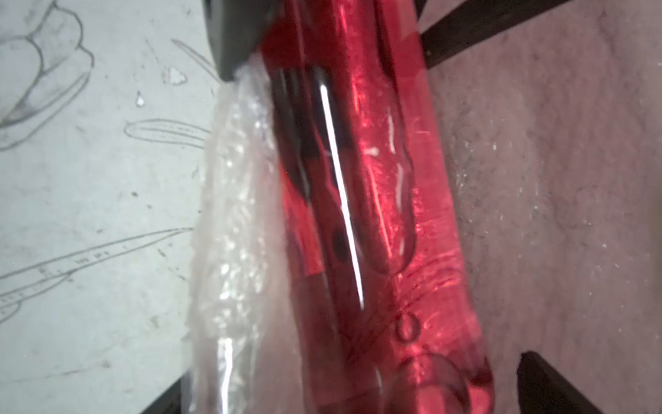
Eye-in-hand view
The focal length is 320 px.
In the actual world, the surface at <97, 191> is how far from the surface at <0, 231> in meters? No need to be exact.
0.03 m
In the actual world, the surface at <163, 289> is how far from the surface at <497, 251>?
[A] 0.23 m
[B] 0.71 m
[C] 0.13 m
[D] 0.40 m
C
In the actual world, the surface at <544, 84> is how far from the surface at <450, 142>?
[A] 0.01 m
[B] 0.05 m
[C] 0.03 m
B
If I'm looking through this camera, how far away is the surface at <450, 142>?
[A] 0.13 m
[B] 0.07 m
A
